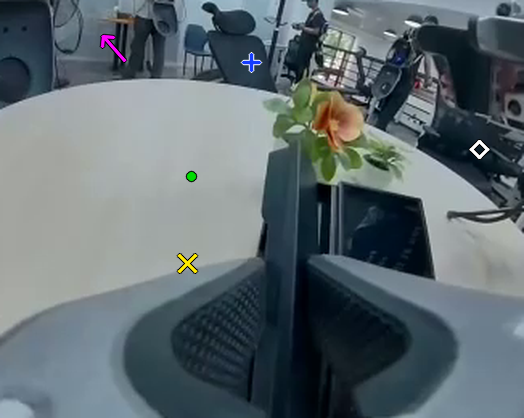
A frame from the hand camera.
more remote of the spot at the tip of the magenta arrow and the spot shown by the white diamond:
The spot at the tip of the magenta arrow.
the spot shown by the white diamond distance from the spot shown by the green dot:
216.3 centimetres.
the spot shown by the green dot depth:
31.5 centimetres.
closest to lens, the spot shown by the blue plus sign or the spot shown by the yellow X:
The spot shown by the yellow X.
